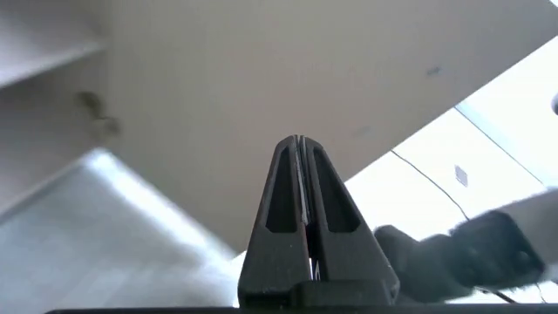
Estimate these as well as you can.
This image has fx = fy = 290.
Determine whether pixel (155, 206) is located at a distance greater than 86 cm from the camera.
Nope.
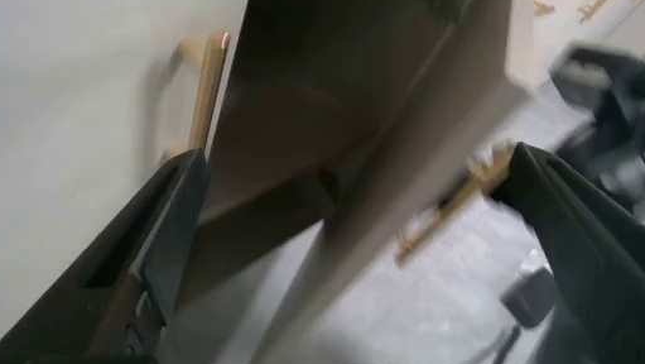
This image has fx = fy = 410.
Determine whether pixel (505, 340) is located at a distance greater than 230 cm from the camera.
Nope.
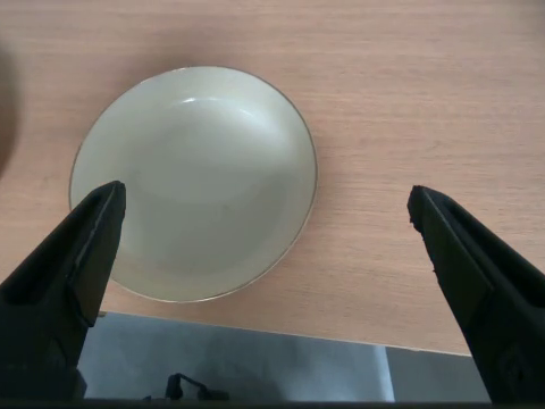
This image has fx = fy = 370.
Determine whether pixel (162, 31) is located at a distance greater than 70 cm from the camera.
Nope.
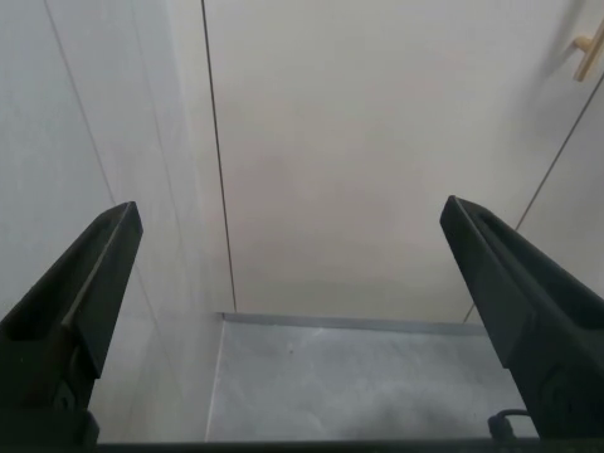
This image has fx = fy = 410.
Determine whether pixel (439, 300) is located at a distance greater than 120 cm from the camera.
Nope.
